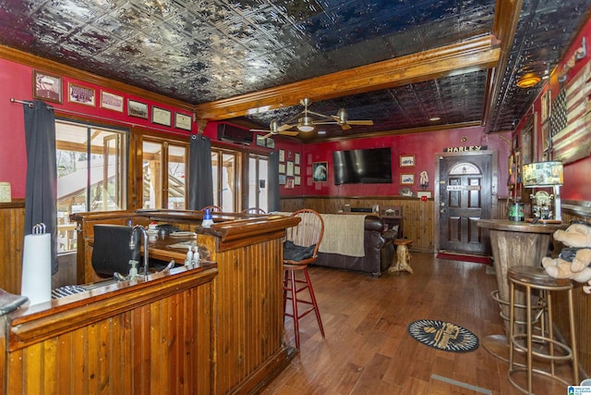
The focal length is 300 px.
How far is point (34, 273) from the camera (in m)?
0.99
